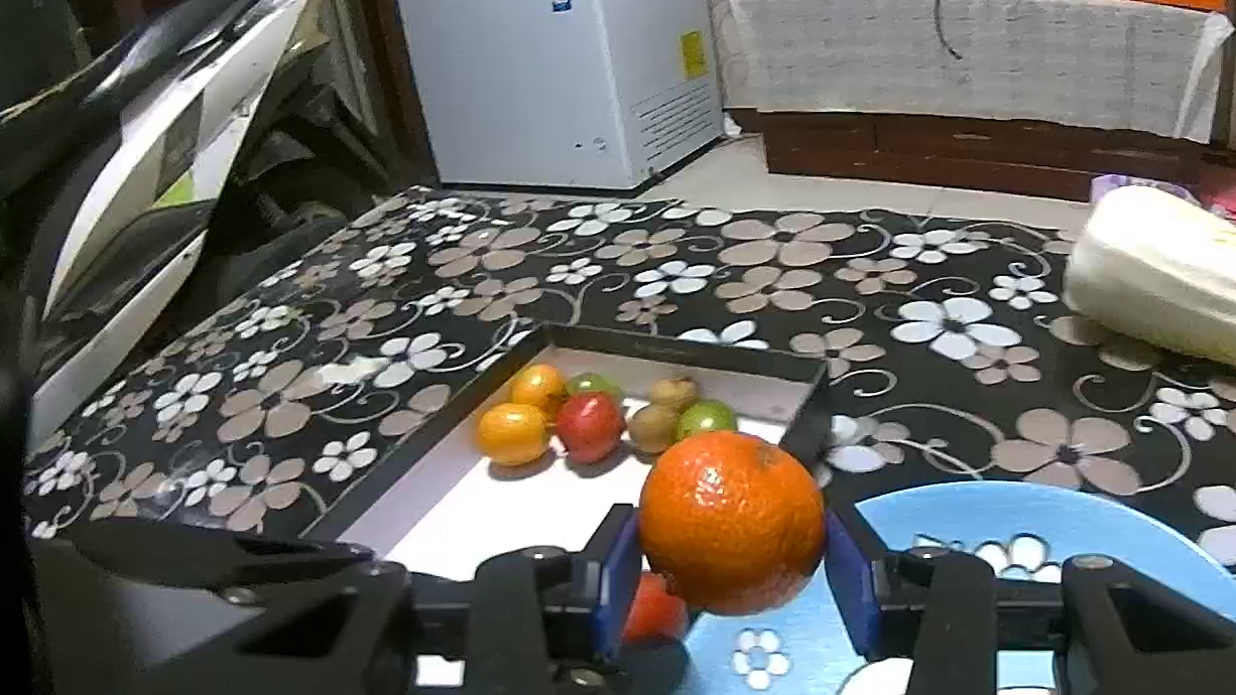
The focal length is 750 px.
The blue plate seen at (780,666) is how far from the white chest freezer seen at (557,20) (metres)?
1.919 m
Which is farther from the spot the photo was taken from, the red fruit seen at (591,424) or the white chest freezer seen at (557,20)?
The white chest freezer
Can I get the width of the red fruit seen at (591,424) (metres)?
0.033 m
